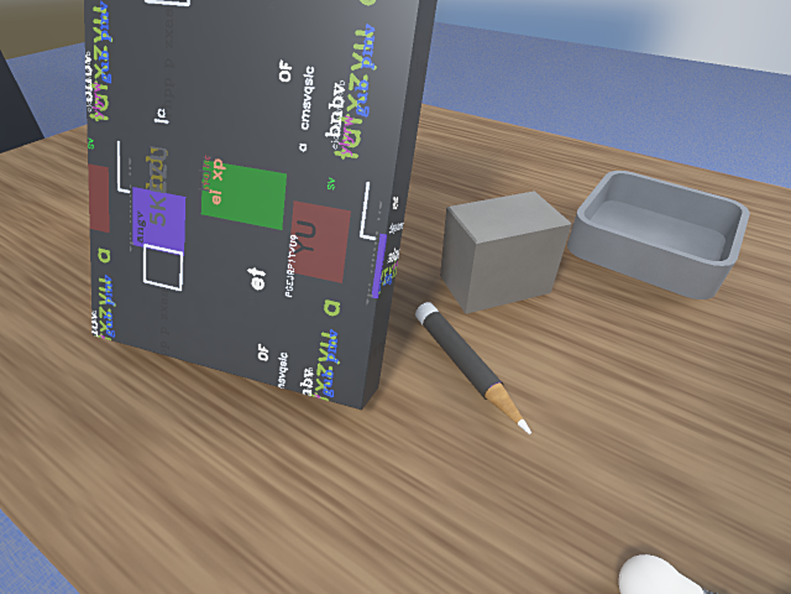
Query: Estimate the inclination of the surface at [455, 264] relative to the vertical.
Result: 0°
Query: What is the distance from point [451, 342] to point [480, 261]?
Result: 0.05 m
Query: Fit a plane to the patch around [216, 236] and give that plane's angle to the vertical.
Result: 27°
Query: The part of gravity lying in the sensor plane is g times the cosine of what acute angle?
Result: 42°
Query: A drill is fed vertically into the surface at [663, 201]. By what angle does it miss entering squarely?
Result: 90°
